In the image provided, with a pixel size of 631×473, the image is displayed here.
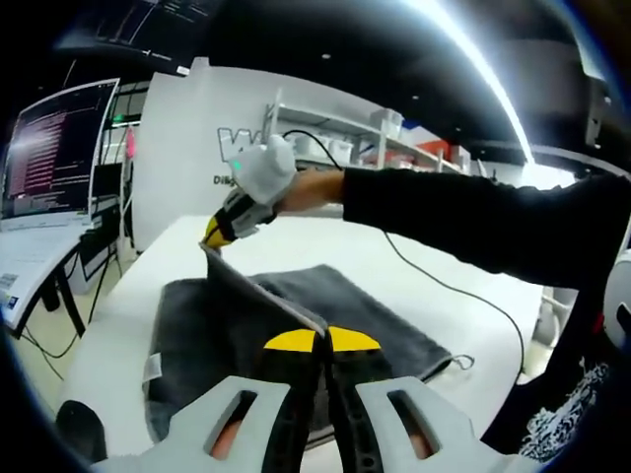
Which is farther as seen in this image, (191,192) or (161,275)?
(191,192)

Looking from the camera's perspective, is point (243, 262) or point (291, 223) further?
point (291, 223)

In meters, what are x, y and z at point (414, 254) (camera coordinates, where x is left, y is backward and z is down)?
(-0.347, -0.706, 0.069)

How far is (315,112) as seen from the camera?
2091 mm

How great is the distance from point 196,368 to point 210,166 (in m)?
2.63

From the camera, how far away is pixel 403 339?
240 millimetres

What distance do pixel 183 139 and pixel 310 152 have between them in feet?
5.23

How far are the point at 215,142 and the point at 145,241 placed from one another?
1.56 metres

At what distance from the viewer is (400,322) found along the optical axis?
27.7 centimetres

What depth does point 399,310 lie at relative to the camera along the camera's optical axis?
33.9 cm

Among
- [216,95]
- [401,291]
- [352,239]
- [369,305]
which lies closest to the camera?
[369,305]

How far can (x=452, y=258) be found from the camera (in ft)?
2.32

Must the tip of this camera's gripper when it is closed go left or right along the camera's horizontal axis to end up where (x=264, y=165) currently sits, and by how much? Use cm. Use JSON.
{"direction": "left", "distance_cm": 5.7}

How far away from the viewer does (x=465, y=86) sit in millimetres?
1857

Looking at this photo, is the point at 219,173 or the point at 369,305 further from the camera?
the point at 219,173

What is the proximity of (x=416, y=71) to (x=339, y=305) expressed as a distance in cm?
310.3

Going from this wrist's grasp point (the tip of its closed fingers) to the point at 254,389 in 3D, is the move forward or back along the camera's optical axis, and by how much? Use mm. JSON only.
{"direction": "back", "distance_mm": 68}

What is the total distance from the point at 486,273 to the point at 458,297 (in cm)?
31.8

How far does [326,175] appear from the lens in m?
0.30

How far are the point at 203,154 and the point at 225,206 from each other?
2465 millimetres

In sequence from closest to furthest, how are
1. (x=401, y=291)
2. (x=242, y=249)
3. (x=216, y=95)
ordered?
(x=401, y=291)
(x=242, y=249)
(x=216, y=95)

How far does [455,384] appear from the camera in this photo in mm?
161

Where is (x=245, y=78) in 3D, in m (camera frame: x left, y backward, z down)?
(0.993, -2.076, -2.099)

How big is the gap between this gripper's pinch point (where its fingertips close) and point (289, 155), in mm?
173

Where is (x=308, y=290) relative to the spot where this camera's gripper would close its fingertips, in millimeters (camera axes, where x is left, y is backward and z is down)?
(18, -250, 49)

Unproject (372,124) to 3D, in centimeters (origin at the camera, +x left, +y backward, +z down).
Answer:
(-81.4, -283.7, -171.5)

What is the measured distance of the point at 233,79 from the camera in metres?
2.01
